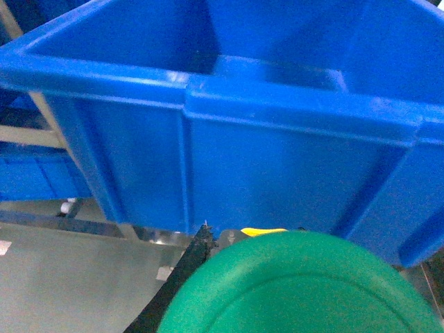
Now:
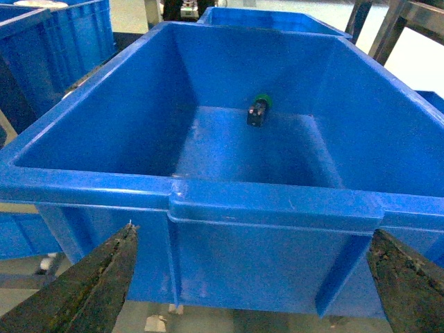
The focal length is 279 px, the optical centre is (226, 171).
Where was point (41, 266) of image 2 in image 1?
[62, 210]
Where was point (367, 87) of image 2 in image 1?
[408, 28]
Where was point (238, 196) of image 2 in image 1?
[261, 93]
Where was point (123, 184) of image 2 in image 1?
[137, 74]
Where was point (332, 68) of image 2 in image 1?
[369, 14]
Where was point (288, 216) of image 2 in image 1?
[314, 116]
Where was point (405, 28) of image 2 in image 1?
out of view
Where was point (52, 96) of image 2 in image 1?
hidden
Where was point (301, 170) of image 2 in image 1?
hidden
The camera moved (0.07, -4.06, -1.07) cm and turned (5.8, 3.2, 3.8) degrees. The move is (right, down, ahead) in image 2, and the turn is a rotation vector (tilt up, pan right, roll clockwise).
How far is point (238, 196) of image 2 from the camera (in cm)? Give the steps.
Match in image 1: (261, 93)
Lens distortion: small
With the camera's turn undone = (261, 93) rotated by (-5.8, -3.2, -3.8) degrees = (240, 121)
Parallax in y = 121 − 196 = -75 px
Pixels from centre = 121 − 171 = -50 px
Depth = (focal length × move down − pixels from centre × move ahead) ÷ parallax = (279 × (-4.06) − (-50) × (-1.07)) ÷ (-75) = (-1132.74 − 53.5) ÷ (-75) = -1186.24 ÷ (-75) = 15.8 cm
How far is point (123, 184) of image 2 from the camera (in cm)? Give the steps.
Match in image 1: (137, 74)
Lens distortion: small
With the camera's turn undone = (137, 74) rotated by (-5.8, -3.2, -3.8) degrees = (117, 110)
Parallax in y = 110 − 184 = -74 px
Pixels from centre = 110 − 171 = -61 px
Depth = (focal length × move down − pixels from centre × move ahead) ÷ parallax = (279 × (-4.06) − (-61) × (-1.07)) ÷ (-74) = (-1132.74 − 65.27) ÷ (-74) = -1198.01 ÷ (-74) = 16.2 cm
